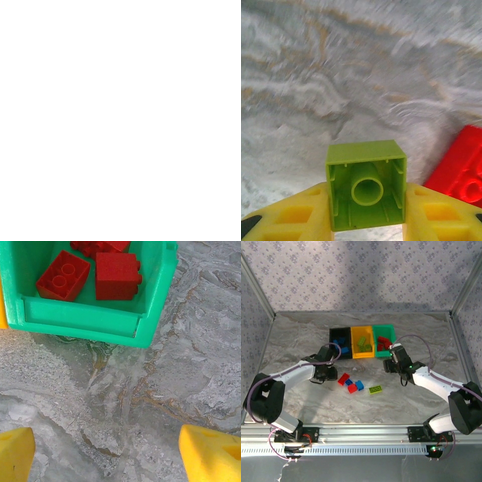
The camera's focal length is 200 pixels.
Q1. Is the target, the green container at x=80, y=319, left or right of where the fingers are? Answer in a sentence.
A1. That's left.

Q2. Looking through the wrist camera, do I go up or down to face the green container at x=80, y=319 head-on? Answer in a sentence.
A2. Nudge it up.

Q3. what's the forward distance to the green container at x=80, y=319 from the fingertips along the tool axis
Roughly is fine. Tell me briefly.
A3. 0.09 m forward.

